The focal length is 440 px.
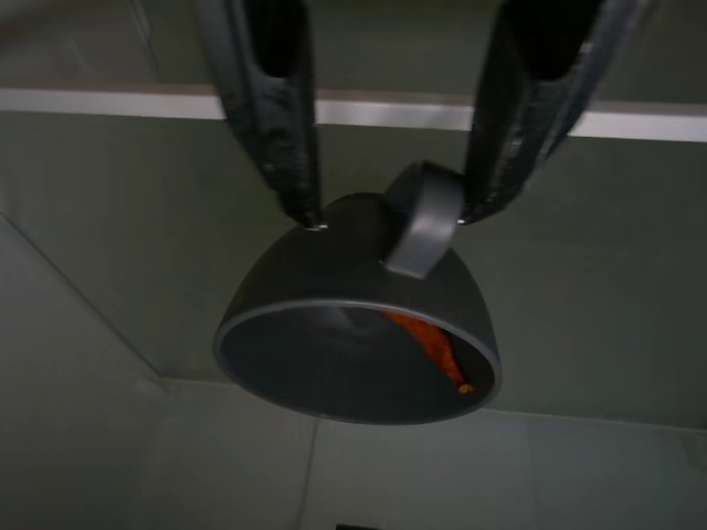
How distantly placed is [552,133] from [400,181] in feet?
0.139

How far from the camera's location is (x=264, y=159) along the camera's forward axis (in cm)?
8.0

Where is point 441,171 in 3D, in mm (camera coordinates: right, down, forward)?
(19, -23, 96)

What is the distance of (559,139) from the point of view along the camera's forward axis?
72mm

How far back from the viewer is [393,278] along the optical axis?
0.368 ft

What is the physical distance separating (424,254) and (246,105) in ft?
0.178

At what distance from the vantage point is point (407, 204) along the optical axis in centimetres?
10.0

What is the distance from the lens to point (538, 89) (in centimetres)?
6.7

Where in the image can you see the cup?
[354,332]

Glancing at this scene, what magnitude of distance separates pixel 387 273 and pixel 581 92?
60 millimetres

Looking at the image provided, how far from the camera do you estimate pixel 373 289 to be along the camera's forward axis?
107mm

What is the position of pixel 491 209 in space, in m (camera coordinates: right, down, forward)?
(0.029, -0.014, 0.093)

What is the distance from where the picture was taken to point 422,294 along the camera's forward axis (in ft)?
0.380

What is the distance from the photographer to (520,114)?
6.9 centimetres
